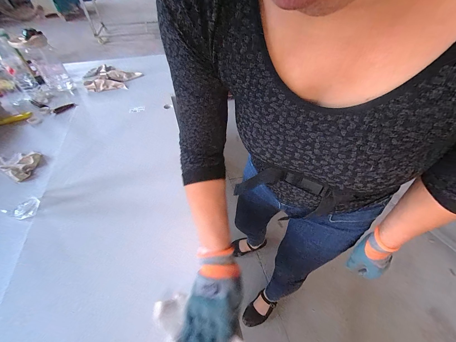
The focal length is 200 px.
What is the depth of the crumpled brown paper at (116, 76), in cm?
104.6
